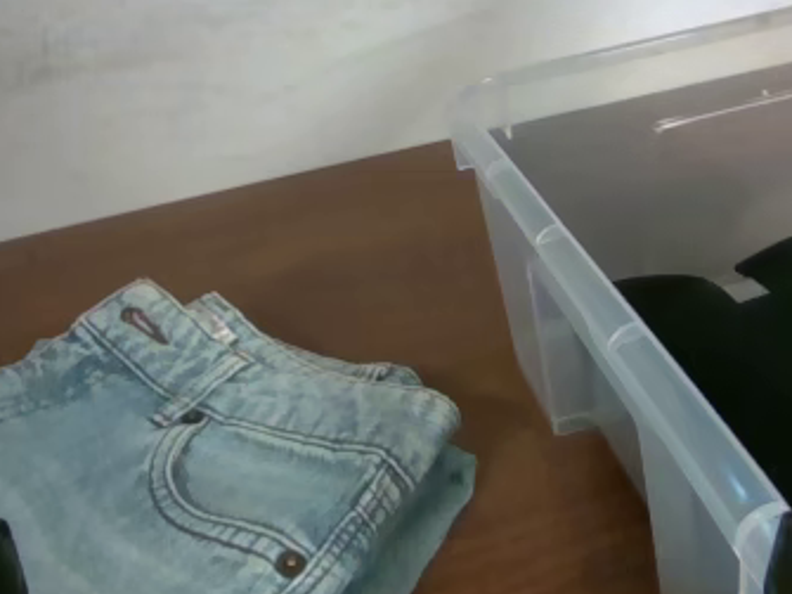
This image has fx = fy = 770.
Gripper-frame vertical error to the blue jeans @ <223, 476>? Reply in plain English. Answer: The gripper should go 12.7 cm down.
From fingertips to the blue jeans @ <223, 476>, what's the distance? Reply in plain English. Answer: I'd put it at 22.0 cm.
